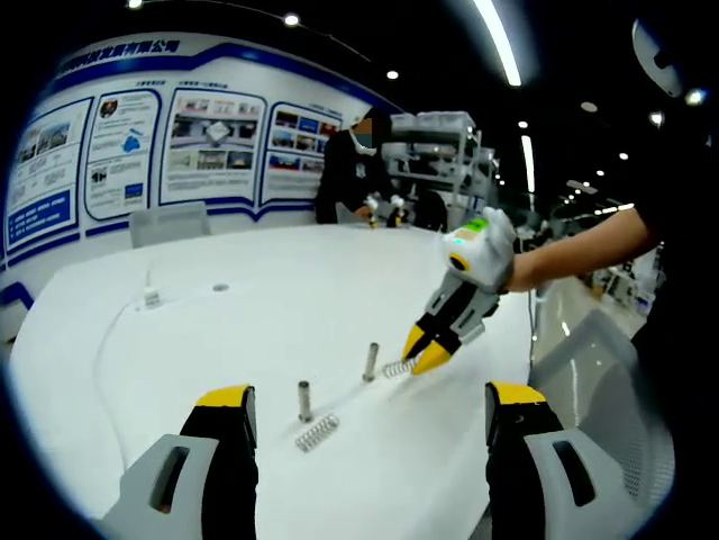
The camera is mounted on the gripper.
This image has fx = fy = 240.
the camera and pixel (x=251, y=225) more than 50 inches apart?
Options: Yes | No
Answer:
Yes
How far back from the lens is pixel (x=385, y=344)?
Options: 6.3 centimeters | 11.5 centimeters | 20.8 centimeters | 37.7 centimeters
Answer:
37.7 centimeters
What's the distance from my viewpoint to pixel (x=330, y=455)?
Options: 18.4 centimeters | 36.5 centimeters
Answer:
18.4 centimeters
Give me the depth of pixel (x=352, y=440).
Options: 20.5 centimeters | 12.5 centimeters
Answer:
20.5 centimeters
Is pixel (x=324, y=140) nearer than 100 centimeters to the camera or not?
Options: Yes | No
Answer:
No
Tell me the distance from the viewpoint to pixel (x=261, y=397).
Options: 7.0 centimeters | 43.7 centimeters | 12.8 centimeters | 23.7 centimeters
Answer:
23.7 centimeters
